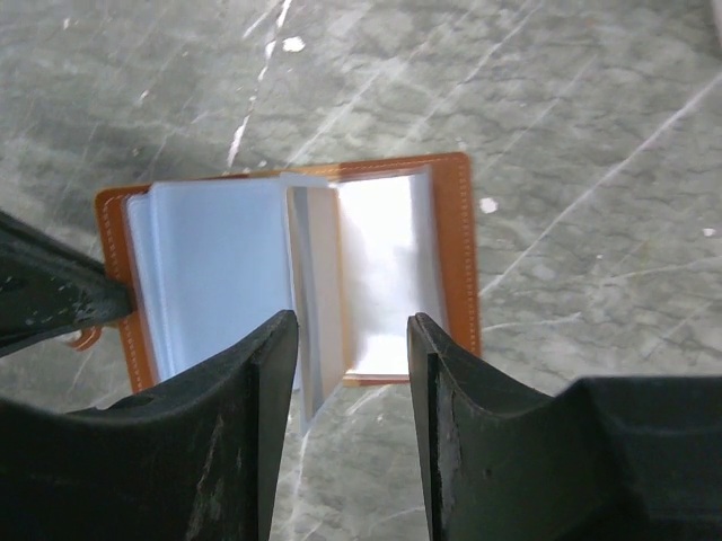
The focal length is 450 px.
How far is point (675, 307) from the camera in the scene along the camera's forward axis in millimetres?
201

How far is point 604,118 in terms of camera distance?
0.191 metres

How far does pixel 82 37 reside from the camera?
20.1cm

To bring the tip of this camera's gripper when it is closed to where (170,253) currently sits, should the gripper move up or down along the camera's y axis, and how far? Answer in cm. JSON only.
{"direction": "up", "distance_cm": 2.2}

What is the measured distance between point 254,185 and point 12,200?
0.459 ft

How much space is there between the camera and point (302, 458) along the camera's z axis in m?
0.226

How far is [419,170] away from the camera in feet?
0.641

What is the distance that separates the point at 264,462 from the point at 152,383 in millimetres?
94

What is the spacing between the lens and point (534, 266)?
0.665 feet

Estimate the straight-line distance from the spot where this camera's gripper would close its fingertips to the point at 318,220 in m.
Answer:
0.056

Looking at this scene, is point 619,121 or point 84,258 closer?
point 84,258

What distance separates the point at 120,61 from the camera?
20.1cm

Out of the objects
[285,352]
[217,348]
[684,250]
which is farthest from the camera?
[684,250]

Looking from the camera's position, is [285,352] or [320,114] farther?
[320,114]

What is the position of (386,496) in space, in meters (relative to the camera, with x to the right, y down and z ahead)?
(0.009, 0.117, 0.226)

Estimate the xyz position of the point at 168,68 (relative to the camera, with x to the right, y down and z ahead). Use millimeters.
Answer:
(-92, -91, 200)

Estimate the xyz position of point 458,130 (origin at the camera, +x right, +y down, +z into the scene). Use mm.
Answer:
(39, -61, 196)

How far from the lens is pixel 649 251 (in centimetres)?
19.8

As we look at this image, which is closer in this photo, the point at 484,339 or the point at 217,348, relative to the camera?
the point at 217,348

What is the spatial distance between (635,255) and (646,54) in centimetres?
8.6

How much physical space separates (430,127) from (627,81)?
0.282 ft

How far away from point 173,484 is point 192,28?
0.657 feet

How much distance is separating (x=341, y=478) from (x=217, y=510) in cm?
16.3

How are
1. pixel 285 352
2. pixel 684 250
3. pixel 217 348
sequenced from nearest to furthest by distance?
pixel 285 352 → pixel 217 348 → pixel 684 250

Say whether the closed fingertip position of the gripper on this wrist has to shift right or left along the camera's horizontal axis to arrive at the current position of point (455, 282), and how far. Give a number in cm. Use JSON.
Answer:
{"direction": "right", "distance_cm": 4.2}

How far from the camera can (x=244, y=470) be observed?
0.306 ft

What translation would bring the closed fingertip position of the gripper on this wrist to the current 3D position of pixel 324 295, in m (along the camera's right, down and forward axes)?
(-0.016, -0.005, 0.043)
